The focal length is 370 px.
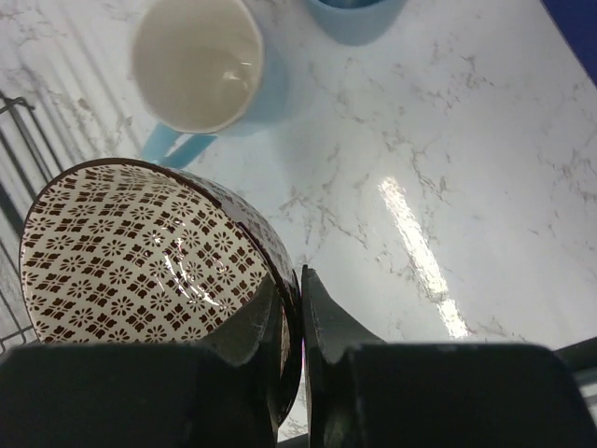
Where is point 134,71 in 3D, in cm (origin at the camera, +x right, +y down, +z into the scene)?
(-9.5, -9.0, 21.2)

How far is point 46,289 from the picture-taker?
0.15 m

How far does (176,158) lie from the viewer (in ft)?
0.85

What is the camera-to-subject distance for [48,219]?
0.14 m

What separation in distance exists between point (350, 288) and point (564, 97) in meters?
0.23

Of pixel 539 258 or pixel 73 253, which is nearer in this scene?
pixel 73 253

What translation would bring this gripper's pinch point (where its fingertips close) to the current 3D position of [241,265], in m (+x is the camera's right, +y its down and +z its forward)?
(-0.023, -0.003, 0.012)

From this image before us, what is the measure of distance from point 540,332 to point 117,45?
450 millimetres

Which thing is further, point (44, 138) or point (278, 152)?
point (44, 138)

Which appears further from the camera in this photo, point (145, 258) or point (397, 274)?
point (397, 274)

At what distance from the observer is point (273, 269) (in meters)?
0.11

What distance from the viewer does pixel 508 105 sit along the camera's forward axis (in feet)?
0.93

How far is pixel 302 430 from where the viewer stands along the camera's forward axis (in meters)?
0.36

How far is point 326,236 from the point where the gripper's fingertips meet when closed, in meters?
0.18

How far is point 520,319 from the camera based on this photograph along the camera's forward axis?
31.0 centimetres

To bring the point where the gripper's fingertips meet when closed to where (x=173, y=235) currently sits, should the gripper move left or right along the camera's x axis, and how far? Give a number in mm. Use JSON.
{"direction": "left", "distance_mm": 53}

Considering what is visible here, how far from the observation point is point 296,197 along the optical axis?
1.059 feet

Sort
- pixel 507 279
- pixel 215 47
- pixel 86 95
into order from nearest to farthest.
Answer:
pixel 215 47 < pixel 507 279 < pixel 86 95

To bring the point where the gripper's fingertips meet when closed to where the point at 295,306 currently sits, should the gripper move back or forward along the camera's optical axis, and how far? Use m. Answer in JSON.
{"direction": "back", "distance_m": 0.034}

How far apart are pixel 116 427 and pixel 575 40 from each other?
0.35m

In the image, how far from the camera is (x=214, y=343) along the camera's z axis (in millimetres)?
76

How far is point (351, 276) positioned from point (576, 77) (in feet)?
0.76

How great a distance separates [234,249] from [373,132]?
191 millimetres

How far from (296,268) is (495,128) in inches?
7.95

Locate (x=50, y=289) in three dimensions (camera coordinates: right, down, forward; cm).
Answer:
(-10.1, 2.7, 14.8)

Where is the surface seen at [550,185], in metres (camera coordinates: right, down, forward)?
(0.203, -0.032, 0.288)

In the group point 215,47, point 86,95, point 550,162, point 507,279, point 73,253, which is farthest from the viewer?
point 86,95
